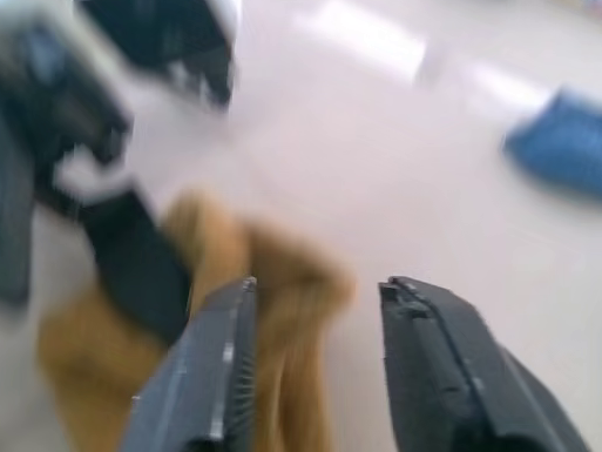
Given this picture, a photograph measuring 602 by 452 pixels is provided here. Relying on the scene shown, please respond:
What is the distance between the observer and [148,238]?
0.165 m

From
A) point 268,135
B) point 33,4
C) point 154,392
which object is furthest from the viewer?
point 268,135

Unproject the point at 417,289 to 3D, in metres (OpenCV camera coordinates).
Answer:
(0.021, 0.012, 0.086)

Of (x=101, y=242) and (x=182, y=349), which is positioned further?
(x=101, y=242)

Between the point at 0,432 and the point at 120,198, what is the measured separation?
88mm

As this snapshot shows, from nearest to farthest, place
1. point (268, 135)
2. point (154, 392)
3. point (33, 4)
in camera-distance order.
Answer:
point (154, 392), point (33, 4), point (268, 135)

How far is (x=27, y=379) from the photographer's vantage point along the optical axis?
0.491 ft

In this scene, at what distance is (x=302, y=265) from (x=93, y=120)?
0.085m

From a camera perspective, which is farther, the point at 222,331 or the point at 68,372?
the point at 68,372

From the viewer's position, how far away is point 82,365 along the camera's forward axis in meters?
0.147

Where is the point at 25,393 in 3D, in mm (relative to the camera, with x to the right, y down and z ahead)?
(-92, 56, 147)

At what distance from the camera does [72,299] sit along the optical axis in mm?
160

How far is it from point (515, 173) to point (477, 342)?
21.8cm

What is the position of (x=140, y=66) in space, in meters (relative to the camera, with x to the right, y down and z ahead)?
(-0.061, -0.060, 0.173)

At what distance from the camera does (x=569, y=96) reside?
0.322 metres

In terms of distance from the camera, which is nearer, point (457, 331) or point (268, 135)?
point (457, 331)

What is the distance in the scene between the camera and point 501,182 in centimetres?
25.4

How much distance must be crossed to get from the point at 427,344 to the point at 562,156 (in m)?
0.241

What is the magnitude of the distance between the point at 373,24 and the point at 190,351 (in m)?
0.341

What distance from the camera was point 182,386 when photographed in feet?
0.200

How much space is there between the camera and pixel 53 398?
147 millimetres

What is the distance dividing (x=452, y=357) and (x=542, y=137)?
0.819 ft

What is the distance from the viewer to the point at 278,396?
143 millimetres
